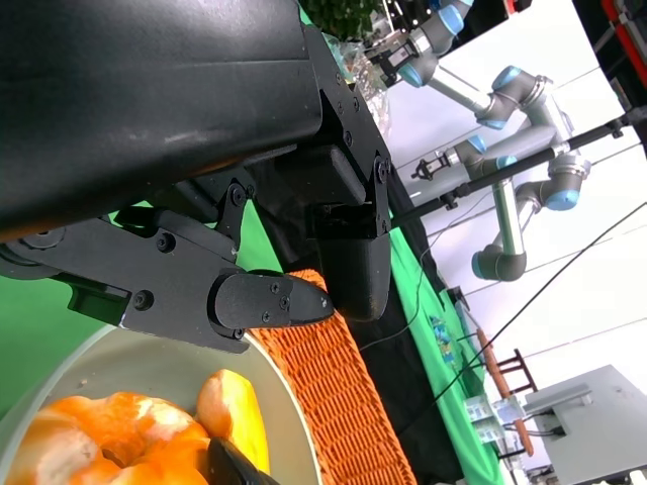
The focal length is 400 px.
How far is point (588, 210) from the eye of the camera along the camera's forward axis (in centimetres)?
183.4

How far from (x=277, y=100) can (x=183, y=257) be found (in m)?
0.043

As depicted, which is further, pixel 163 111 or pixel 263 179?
pixel 263 179

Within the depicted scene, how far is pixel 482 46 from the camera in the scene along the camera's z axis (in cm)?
179.3

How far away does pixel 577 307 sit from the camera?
189.6 centimetres

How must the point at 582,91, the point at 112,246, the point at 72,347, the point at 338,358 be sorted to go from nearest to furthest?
1. the point at 112,246
2. the point at 72,347
3. the point at 338,358
4. the point at 582,91

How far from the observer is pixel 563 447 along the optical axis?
1230 mm

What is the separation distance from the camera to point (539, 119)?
1.583 m

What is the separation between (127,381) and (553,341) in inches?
84.49

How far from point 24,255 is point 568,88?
217.2 cm

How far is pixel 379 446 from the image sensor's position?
0.447 meters

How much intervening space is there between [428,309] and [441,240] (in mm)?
993

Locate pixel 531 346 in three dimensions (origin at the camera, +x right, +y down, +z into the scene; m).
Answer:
(1.015, 0.520, 1.978)

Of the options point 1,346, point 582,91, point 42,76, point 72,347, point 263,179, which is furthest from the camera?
point 582,91

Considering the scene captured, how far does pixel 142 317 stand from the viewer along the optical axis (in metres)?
0.086

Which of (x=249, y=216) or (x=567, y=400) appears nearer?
(x=249, y=216)

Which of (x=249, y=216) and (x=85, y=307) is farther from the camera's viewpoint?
(x=249, y=216)

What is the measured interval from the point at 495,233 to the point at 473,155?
63.5 cm

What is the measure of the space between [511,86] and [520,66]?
334 mm

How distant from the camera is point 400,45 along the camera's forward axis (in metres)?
1.108

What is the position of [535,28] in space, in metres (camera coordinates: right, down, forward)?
(0.915, -0.955, 1.738)

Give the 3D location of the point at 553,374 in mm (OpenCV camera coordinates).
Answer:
(1129, 664, 1975)

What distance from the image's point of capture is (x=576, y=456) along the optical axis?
1169 mm
